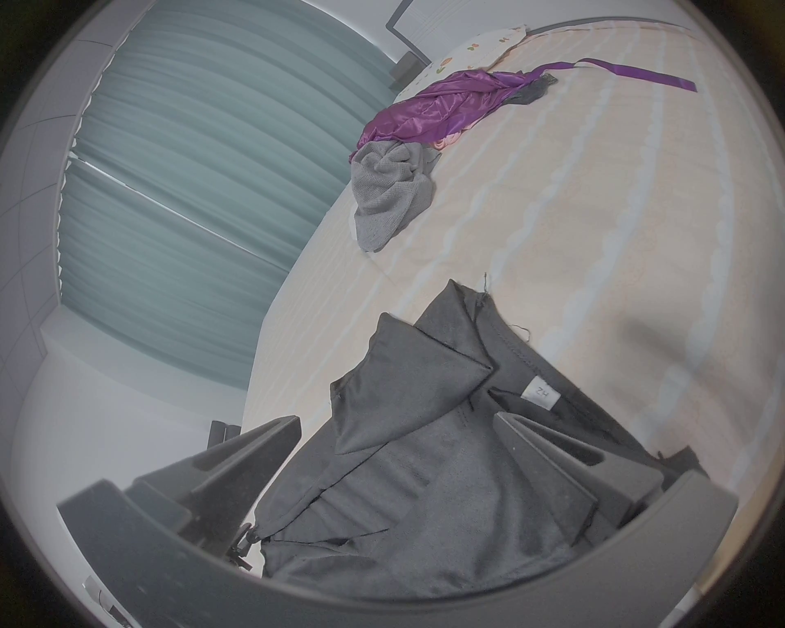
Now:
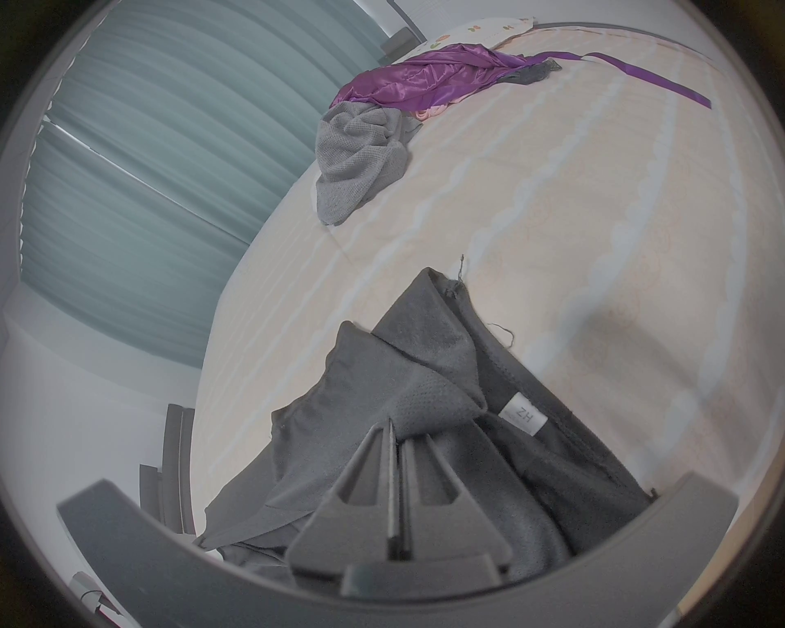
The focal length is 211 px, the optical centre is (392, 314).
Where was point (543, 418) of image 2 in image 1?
[557, 395]
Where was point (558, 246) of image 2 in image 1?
[561, 257]
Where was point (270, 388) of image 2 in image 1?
[324, 396]
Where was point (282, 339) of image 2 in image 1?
[334, 353]
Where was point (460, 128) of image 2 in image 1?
[475, 156]
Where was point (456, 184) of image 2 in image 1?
[476, 211]
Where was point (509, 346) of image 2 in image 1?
[527, 341]
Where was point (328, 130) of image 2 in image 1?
[361, 170]
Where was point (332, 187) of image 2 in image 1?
[370, 219]
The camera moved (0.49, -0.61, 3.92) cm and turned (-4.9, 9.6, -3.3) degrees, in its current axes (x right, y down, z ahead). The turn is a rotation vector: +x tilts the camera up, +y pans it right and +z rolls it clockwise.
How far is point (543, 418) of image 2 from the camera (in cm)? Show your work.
Match in image 1: (557, 395)
Lens distortion: too large to triangulate
Estimated depth ~ 8.1 cm
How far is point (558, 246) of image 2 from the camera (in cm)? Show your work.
Match in image 1: (561, 257)
Lens distortion: too large to triangulate
Estimated depth ~ 10.3 cm
